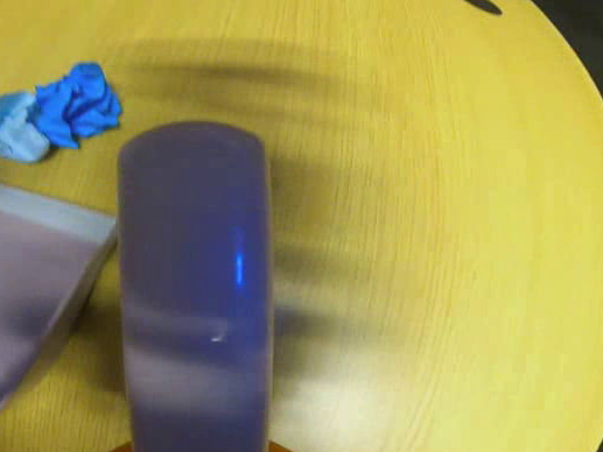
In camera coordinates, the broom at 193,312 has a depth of 7.2 cm.
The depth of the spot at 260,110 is 19.5 cm.
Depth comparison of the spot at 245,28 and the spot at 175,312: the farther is the spot at 245,28.
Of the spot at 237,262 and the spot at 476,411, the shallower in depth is the spot at 237,262.
